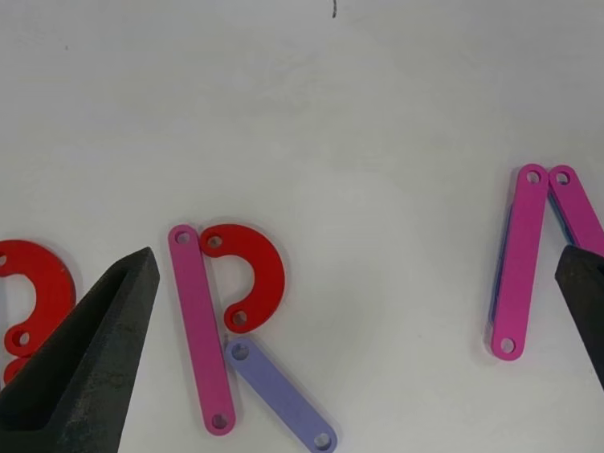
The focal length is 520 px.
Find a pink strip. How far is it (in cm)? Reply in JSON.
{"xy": [200, 329], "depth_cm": 31.2}
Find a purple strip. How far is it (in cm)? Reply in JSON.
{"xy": [280, 397], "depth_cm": 30.7}
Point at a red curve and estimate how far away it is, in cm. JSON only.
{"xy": [271, 275], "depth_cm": 32.5}
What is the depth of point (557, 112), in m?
0.372
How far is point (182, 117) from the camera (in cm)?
34.9
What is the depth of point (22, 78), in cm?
35.3
